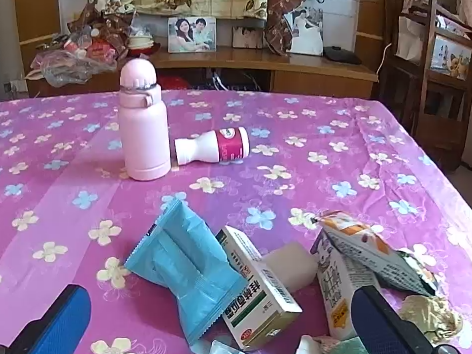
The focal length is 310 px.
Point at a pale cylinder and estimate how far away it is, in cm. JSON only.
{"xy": [290, 262], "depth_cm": 27.4}
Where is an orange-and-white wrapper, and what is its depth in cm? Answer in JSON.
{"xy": [365, 247], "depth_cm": 20.5}
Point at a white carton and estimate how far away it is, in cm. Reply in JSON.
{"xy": [340, 292], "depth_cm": 23.2}
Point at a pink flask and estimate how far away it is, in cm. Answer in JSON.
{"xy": [143, 122], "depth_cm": 37.7}
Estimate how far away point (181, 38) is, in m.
1.415
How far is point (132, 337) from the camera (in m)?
0.239
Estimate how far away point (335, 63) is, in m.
1.413
